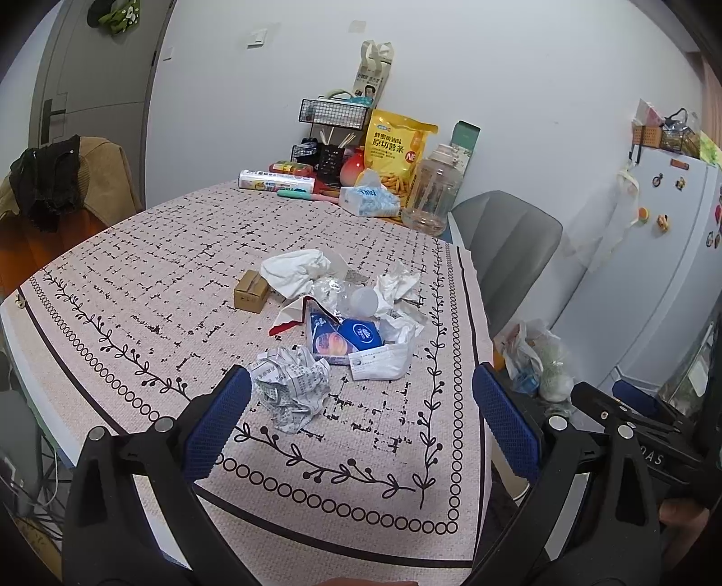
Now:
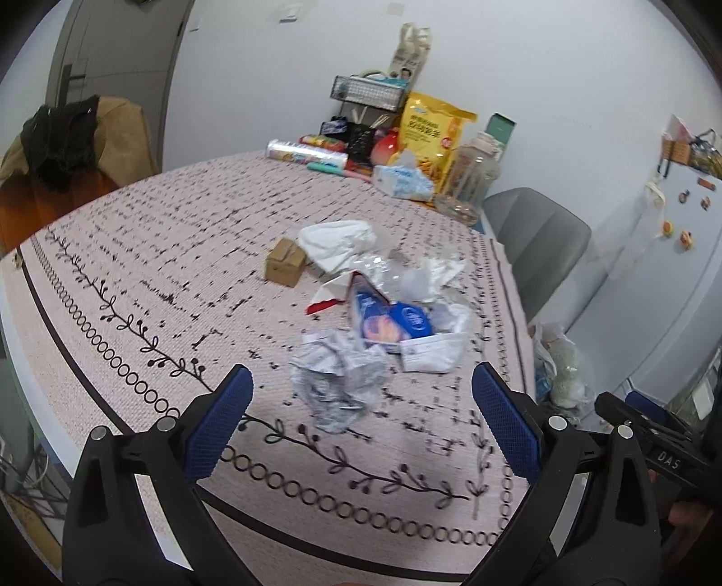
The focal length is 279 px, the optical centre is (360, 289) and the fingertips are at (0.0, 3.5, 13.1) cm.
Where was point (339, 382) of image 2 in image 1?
[286, 390]
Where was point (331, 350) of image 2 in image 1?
[275, 364]
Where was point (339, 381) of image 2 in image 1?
[285, 389]
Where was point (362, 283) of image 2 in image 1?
[313, 305]
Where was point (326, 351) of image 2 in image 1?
[271, 366]
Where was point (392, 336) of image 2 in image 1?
[341, 350]
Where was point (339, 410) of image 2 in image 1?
[291, 413]
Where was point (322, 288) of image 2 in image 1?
[281, 312]
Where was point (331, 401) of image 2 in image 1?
[284, 406]
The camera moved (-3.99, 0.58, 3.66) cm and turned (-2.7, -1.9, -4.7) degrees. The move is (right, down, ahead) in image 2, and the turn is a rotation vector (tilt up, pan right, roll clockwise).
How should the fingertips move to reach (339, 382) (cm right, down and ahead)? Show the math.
Same point in image 1: (286, 390)
Lens distortion: too large to triangulate
Depth by eye ≈ 14.7 cm
Right of the camera ≈ -1.2 cm
Down from the camera ≈ 5.2 cm
Offset = (right, down, depth) - fingertips = (-1.2, 5.2, 14.7) - (0.0, 3.5, 13.1) = (-1.2, 1.7, 1.6) cm
Between the fingers? no
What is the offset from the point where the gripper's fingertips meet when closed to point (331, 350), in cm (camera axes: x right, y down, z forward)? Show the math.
Same point in image 1: (275, 364)
Lens distortion: too large to triangulate
Depth by eye ≈ 14.6 cm
Right of the camera = (x - centre x) * depth / focal length = (331 - 360) * 14.6 / 279 = -1.5 cm
Down from the camera = (y - centre y) * depth / focal length = (350 - 289) * 14.6 / 279 = 3.2 cm
Offset = (right, down, depth) - fingertips = (-1.5, 3.2, 14.6) - (0.0, 3.5, 13.1) = (-1.5, -0.3, 1.5) cm
Between the fingers? no
